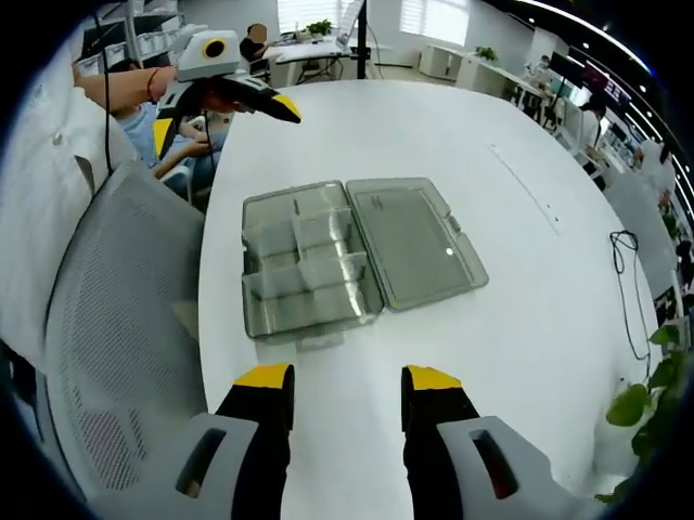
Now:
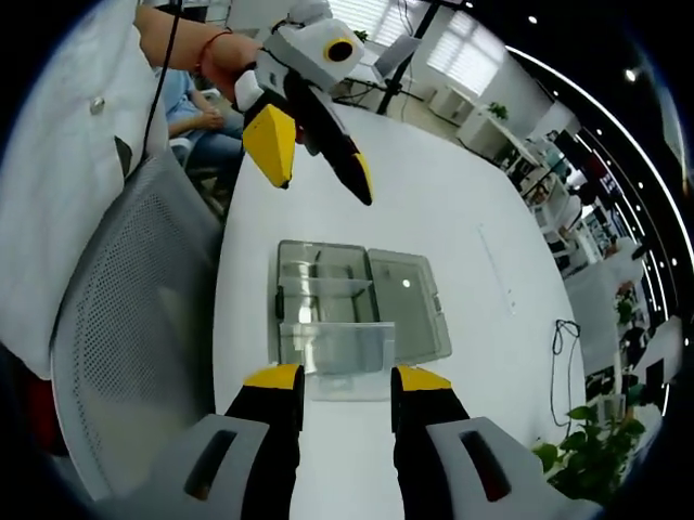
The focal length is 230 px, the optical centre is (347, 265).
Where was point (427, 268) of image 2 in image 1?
[432, 188]
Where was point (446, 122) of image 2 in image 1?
[440, 80]
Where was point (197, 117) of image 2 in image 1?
[189, 145]
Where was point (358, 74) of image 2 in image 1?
[319, 51]
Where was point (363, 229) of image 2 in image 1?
[349, 172]
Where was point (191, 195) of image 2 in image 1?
[164, 193]
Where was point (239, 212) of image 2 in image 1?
[218, 197]
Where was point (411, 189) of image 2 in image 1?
[401, 127]
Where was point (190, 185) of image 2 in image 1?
[163, 186]
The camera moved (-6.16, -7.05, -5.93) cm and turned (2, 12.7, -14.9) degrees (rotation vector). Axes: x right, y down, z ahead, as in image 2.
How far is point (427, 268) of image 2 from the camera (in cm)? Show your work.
Match in image 1: (432, 188)
Lens distortion: too large to triangulate
Depth by eye: about 35.2 cm
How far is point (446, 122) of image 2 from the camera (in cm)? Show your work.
Match in image 1: (440, 80)
Lens distortion: too large to triangulate
Depth by eye: about 358.5 cm
